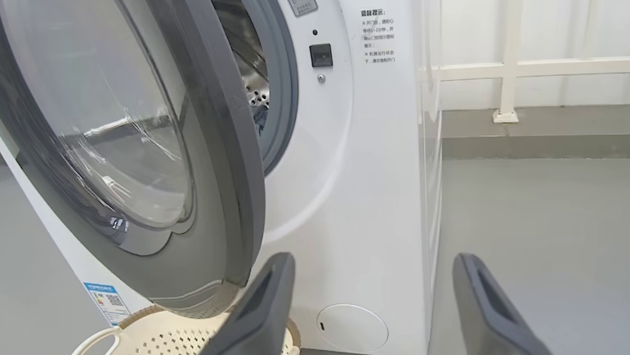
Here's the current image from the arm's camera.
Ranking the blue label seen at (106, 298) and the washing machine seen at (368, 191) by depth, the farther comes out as the blue label.
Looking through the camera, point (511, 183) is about 96.0 centimeters away.
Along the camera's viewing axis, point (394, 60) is 35.8 centimeters out.
